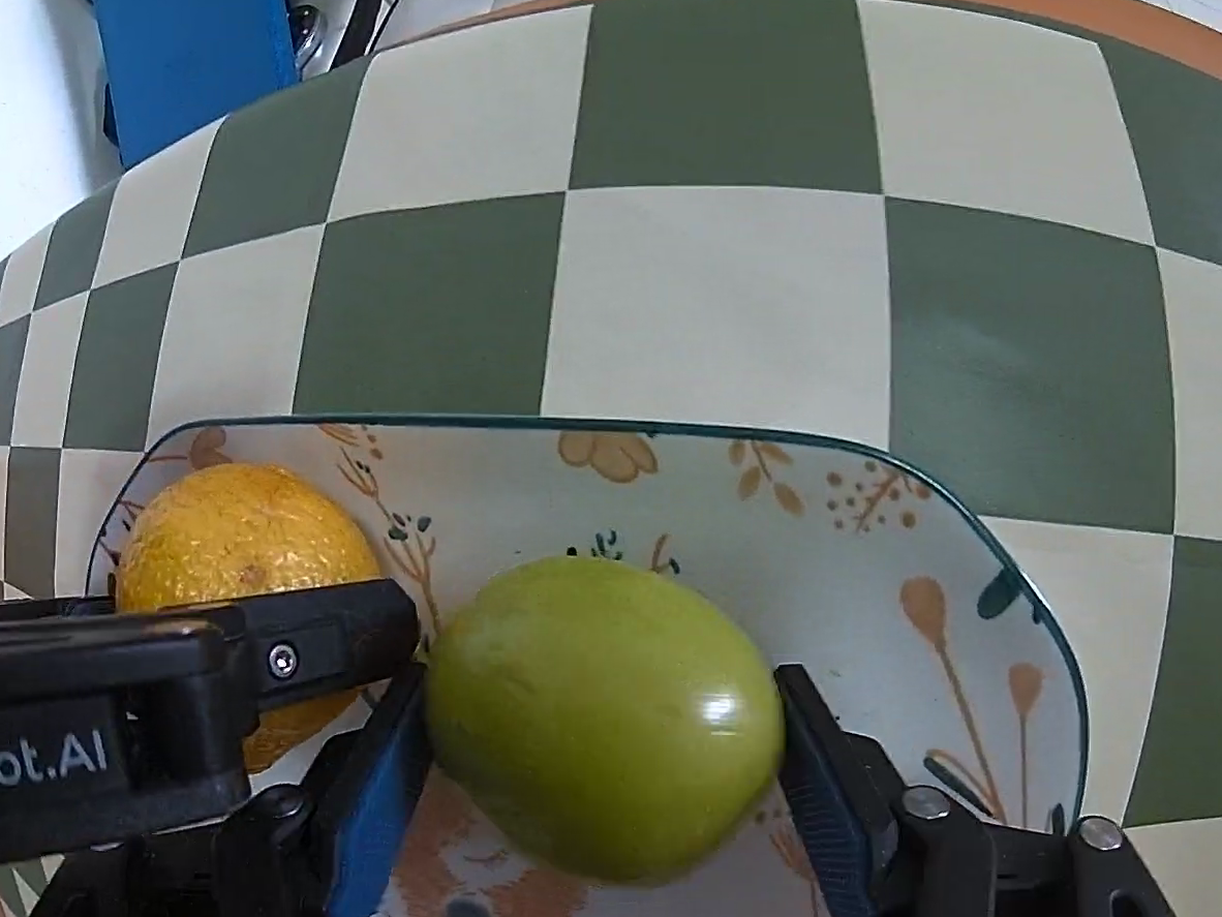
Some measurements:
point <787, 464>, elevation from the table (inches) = 1.0
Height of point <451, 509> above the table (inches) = 0.6
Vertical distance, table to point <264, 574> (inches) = 2.1
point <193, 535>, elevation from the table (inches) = 2.3
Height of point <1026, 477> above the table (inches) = 0.0
